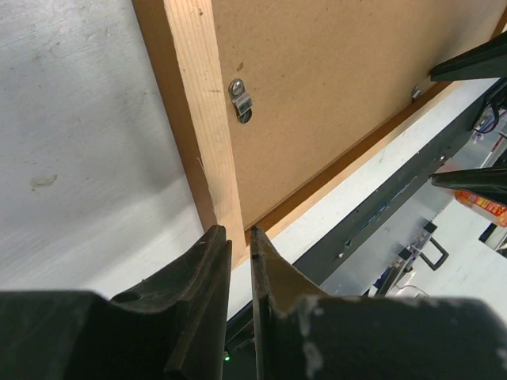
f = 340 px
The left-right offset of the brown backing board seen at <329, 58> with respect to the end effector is 4.4 centimeters to the right.
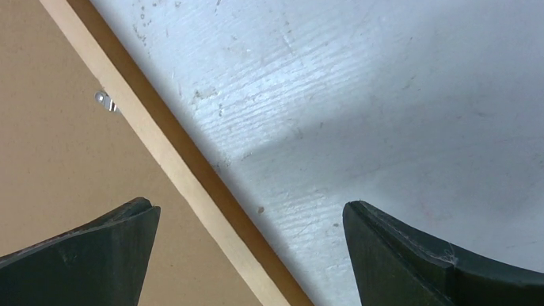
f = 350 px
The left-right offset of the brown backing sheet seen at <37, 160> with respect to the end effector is 15.2 centimeters to the left.
